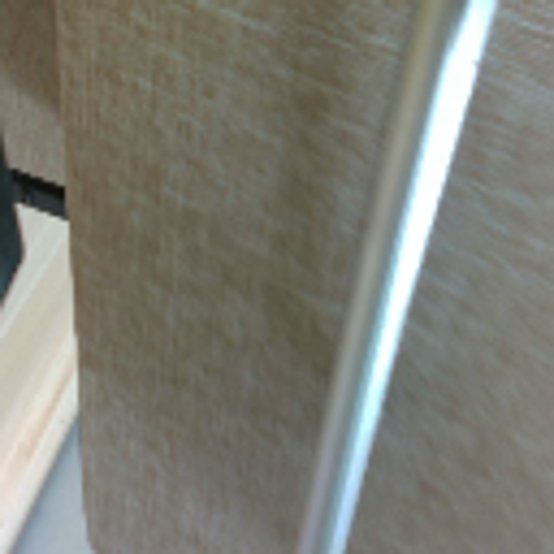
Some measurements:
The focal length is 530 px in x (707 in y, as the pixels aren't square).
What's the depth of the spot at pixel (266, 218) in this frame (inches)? around 6.1 in
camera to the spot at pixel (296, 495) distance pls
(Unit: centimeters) around 18.7 cm
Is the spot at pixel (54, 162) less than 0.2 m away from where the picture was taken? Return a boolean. false
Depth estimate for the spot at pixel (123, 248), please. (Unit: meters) around 0.174 m
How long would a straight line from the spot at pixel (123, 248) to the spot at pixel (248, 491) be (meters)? around 0.079 m
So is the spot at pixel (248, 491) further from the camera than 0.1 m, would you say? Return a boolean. true
